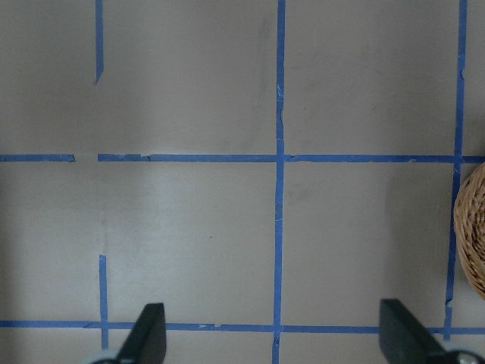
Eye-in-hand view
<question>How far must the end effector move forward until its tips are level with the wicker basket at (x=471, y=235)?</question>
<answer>Around 24.5 centimetres.</answer>
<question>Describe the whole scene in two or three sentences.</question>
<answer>The camera looks down at a plain grey surface marked with a grid of thin blue lines, some of which have gaps. Part of a brown woven object, which looks like a basket, shows at the right edge. Two dark, blurry gripper fingers are visible along the bottom.</answer>
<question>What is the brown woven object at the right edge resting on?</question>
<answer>The brown woven object is on the grey surface marked with blue lines.</answer>
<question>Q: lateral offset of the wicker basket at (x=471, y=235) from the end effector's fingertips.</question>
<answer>Right by 24.9 centimetres.</answer>
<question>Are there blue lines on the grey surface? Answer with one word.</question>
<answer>Yes</answer>
